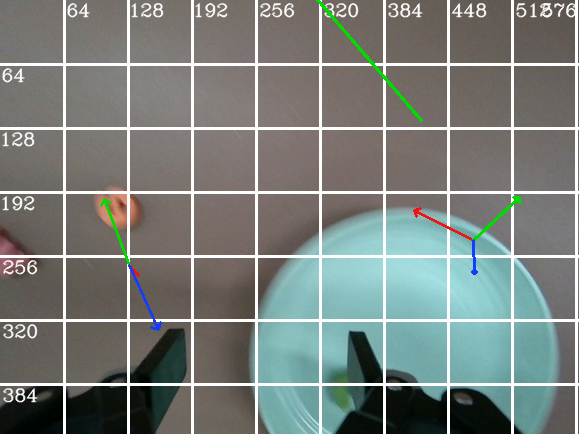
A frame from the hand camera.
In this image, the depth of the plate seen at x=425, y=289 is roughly 242 millimeters.
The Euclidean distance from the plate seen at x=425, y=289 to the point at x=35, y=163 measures 289 millimeters.
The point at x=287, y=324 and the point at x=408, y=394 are 137 millimeters apart.
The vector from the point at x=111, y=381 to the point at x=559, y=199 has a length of 291 millimeters.
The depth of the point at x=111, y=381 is 111 millimeters.
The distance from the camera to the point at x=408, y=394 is 106 millimeters.
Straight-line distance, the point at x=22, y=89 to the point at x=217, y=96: 138 millimeters.
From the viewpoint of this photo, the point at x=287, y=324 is 236 millimeters away.
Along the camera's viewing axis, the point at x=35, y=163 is 247 millimeters out.
